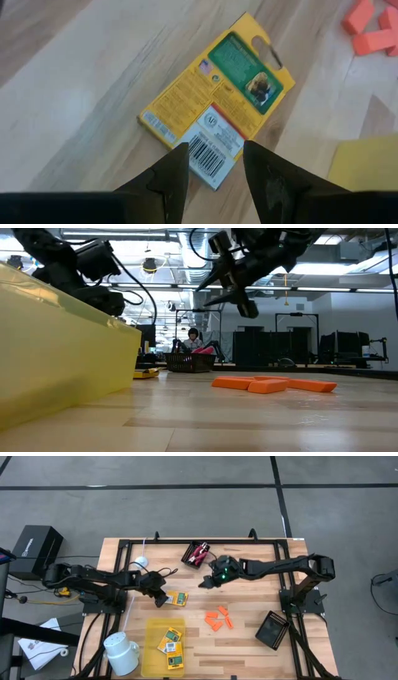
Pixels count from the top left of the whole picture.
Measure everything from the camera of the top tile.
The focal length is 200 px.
The forward offset of the packet at pixel (x=217, y=112) from the gripper's fingertips along the gripper's axis is 4 cm.
